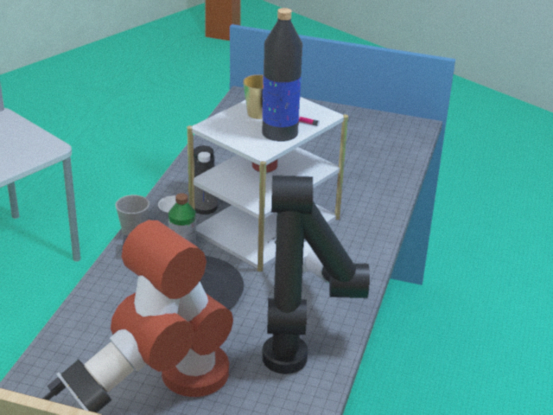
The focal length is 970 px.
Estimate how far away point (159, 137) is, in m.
4.226
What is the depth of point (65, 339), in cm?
214.8
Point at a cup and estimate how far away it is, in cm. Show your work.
Location: (131, 212)
Opposite edges: (118, 217), (147, 210)
Size in the image = sqrt((147 - 118)^2 + (217 - 210)^2) = 30 px
True size ≈ 7.6 cm
Distance = focal length * true size / size in the image = 970 * 7.6 / 30 = 245.7 cm
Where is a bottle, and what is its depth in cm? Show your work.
Location: (183, 219)
Opposite edges: (168, 220), (195, 220)
Size in the image = 195 - 168 = 27 px
True size ≈ 6.5 cm
Distance = focal length * true size / size in the image = 970 * 6.5 / 27 = 233.5 cm
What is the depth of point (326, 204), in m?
2.633
